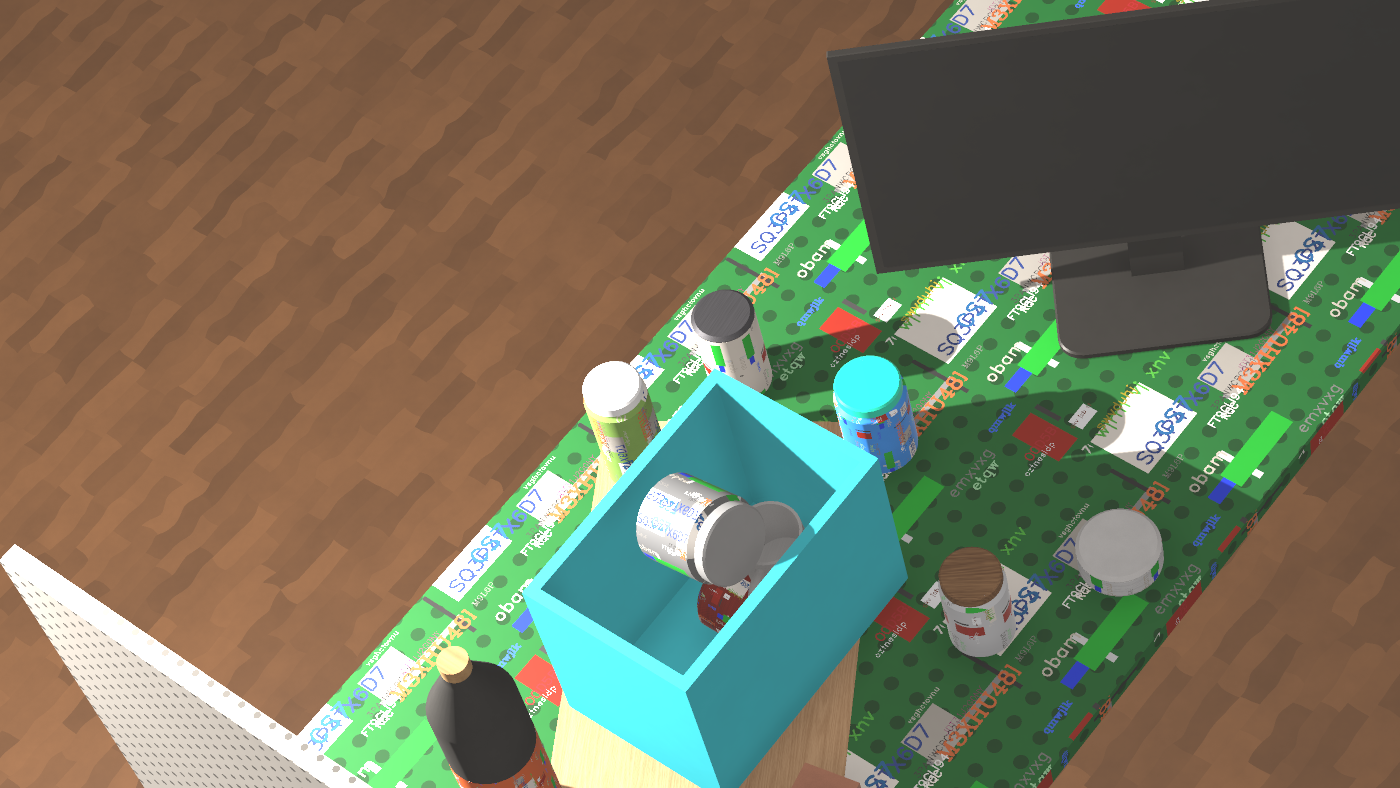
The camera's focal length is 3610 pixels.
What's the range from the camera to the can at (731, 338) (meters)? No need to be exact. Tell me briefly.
3.7 metres, roughly.
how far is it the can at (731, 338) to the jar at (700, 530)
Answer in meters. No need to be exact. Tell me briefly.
They're about 0.3 metres apart.
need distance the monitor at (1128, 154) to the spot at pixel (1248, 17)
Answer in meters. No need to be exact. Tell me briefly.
Approximately 0.2 metres.
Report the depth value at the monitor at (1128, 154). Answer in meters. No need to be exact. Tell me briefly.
Depth: 3.6 metres.
